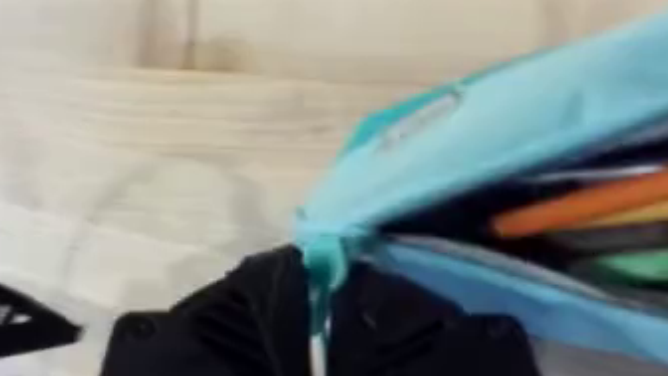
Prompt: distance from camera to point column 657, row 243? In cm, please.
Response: About 23.2 centimeters.

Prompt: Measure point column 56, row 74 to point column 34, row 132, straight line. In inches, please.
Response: About 1.5 inches.

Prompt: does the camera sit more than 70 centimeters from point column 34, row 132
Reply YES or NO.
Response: NO.

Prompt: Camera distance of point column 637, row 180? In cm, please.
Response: About 22.8 centimeters.

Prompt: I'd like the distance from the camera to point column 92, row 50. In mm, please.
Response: About 429 millimeters.

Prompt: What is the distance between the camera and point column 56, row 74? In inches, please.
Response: About 17.5 inches.

